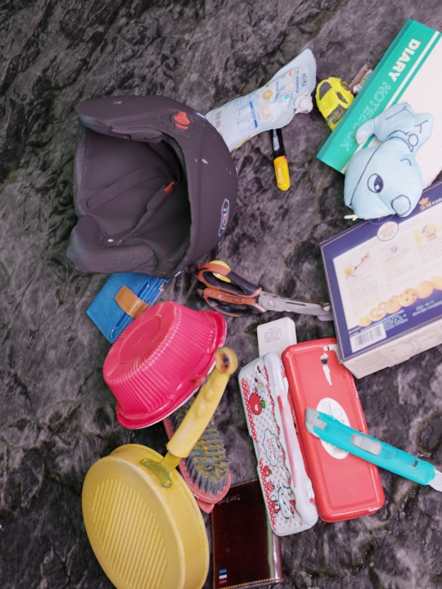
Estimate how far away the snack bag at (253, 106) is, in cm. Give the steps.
Edges: (213, 126), (315, 60)
Physical size parallel to the image plane ~ 17.4 cm
Size in pixels = sqrt((315 - 213)**2 + (126 - 60)**2) = 121 px
Focal length ~ 750 px
Depth = focal length * physical size / size in pixels = 750 * 17.4 / 121 = 107.9 cm
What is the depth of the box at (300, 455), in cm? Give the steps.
Edges: (289, 345), (333, 521)
Physical size parallel to the image plane ~ 20.4 cm
Size in pixels = sqrt((333 - 289)**2 + (521 - 345)**2) = 181 px
Depth = focal length * physical size / size in pixels = 750 * 20.4 / 181 = 84.5 cm
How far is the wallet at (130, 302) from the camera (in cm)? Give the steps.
Edges: (105, 338), (165, 280)
Physical size parallel to the image plane ~ 12.4 cm
Size in pixels = sqrt((165 - 105)**2 + (338 - 280)**2) = 83 px
Depth = focal length * physical size / size in pixels = 750 * 12.4 / 83 = 112.0 cm
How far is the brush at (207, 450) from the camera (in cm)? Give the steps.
Edges: (183, 404), (217, 503)
Physical size parallel to the image plane ~ 12.9 cm
Size in pixels = sqrt((217 - 183)**2 + (503 - 404)**2) = 105 px
Depth = focal length * physical size / size in pixels = 750 * 12.9 / 105 = 92.1 cm
